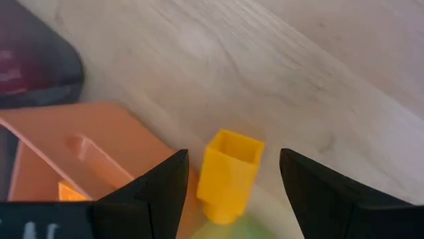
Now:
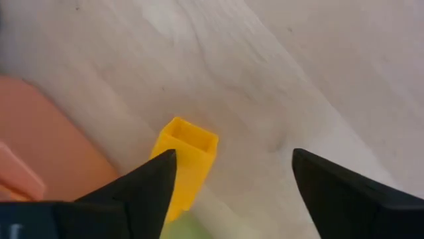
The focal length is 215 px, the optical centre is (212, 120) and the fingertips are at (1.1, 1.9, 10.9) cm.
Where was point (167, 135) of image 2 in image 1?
[212, 150]
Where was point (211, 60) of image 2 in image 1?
[245, 72]
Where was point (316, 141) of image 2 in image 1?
[370, 139]
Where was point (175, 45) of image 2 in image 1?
[209, 64]
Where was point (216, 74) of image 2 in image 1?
[252, 84]
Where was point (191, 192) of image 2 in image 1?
[242, 198]
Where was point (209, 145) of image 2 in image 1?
[254, 153]
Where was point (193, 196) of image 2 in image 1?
[244, 201]
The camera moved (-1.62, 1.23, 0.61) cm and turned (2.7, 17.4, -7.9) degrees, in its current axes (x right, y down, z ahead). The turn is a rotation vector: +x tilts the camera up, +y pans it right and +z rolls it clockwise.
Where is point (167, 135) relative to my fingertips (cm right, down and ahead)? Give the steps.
In image 1: (212, 150)
Lens distortion: small
Corrected for the turn = (212, 150) rotated by (-2.7, -17.4, 7.9) degrees = (139, 157)
Parallax in x = 139 - 167 = -28 px
Pixels from centre = 139 - 212 = -73 px
Depth = (focal length × move right - pixels from centre × move ahead) / parallax = (215 × (-1.62) - (-73) × 0.61) / (-28) = (-348.3 - (-44.53)) / (-28) = -303.77 / (-28) = 10.8 cm
Right of the camera = (x - centre x) × depth / focal length = (167 - 212) × 10.8 / 215 = -2.3 cm
Down from the camera = (y - centre y) × depth / focal length = (135 - 120) × 10.8 / 215 = 0.8 cm
Offset = (right, down, depth) - fingertips = (-2.3, 0.8, 10.8) - (1.1, 1.9, 10.9) = (-3.4, -1.1, -0.1) cm
Between the fingers? maybe
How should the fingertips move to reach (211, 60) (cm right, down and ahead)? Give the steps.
In image 1: (245, 72)
Lens distortion: small
Corrected for the turn = (245, 72) rotated by (-2.7, -17.4, 7.9) degrees = (185, 83)
Parallax in x = 185 - 211 = -26 px
Pixels from centre = 185 - 212 = -27 px
Depth = (focal length × move right - pixels from centre × move ahead) / parallax = (215 × (-1.62) - (-27) × 0.61) / (-26) = (-348.3 - (-16.47)) / (-26) = -331.83 / (-26) = 12.8 cm
Right of the camera = (x - centre x) × depth / focal length = (211 - 212) × 12.8 / 215 = -0.1 cm
Down from the camera = (y - centre y) × depth / focal length = (60 - 120) × 12.8 / 215 = -3.6 cm
Offset = (right, down, depth) - fingertips = (-0.1, -3.6, 12.8) - (1.1, 1.9, 10.9) = (-1.2, -5.5, 1.9) cm
Between the fingers? no
